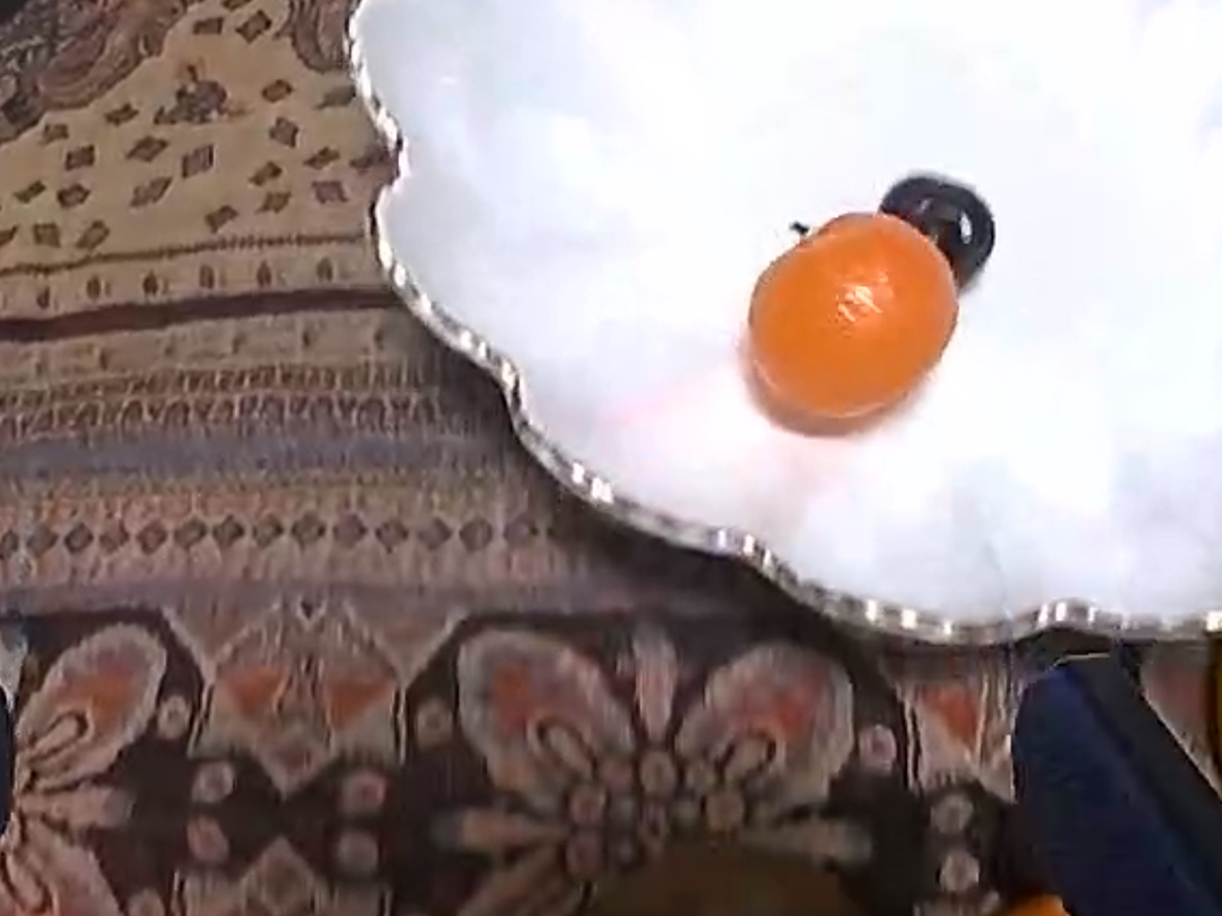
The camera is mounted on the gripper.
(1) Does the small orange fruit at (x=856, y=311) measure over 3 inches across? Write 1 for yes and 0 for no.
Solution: 0
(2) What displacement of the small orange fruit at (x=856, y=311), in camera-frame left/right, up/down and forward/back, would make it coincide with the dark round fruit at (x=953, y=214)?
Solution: 1.2 inches to the right, then 0.9 inches up, then 1.1 inches forward
